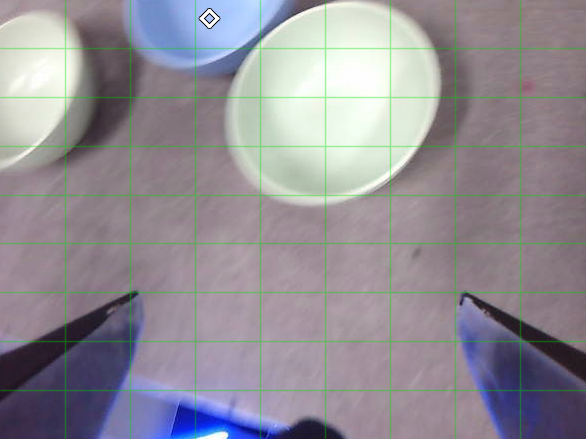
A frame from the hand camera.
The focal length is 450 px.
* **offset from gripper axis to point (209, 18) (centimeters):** left: 8.0 / up: 9.0
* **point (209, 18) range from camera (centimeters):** 39.7
